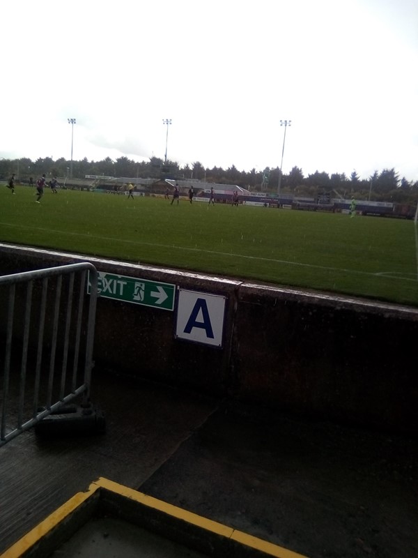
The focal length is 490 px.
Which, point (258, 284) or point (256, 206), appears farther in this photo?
point (256, 206)

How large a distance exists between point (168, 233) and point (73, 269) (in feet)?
33.0

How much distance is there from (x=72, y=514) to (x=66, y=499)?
0.27m

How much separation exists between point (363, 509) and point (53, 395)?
2.97 m

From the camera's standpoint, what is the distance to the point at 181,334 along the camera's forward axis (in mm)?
5031

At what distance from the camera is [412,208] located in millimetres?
67875

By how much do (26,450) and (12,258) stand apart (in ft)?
9.17

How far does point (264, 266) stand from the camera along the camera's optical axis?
325 inches

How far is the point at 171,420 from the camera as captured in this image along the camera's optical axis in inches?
175

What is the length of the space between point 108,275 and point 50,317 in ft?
3.12

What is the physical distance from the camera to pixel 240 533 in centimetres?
298

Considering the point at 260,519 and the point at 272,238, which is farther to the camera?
the point at 272,238

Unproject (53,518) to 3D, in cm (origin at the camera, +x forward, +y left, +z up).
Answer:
(295, 93, -143)

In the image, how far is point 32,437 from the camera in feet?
13.4

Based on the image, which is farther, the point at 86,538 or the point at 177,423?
the point at 177,423

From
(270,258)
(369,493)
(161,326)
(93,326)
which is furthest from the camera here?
(270,258)

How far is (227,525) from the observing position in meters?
3.11

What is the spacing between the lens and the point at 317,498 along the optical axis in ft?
11.4

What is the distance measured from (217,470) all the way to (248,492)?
32 centimetres

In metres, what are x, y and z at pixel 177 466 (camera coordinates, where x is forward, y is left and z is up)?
(3.74, 0.24, -1.42)

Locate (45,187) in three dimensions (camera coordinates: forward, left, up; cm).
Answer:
(6869, 2274, 1275)

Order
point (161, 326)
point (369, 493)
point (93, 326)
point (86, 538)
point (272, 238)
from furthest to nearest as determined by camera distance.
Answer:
point (272, 238)
point (161, 326)
point (93, 326)
point (369, 493)
point (86, 538)

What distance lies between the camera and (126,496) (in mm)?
3197
